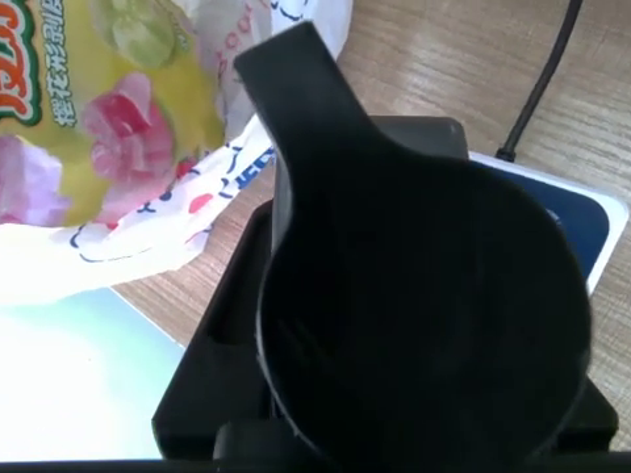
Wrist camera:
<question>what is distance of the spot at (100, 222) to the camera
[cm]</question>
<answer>Estimated at 21.4 cm.</answer>
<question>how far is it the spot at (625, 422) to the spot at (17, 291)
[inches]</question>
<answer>That's roughly 11.4 in.</answer>
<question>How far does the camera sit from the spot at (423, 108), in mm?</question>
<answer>Close to 220 mm.</answer>
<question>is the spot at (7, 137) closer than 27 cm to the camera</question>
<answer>Yep.</answer>
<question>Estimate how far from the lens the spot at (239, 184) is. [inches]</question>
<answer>9.5 in, roughly.</answer>
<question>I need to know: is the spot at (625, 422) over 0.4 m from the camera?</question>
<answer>Nope.</answer>
